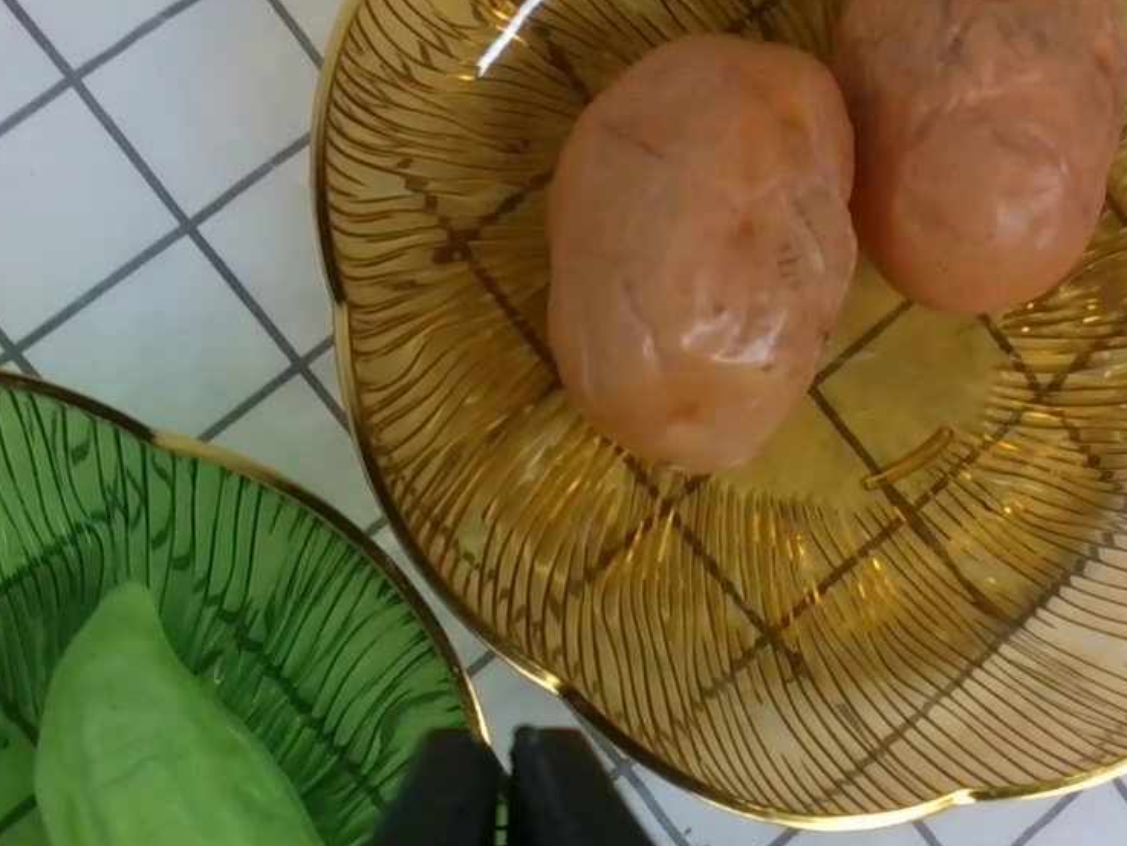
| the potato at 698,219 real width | 63 mm |
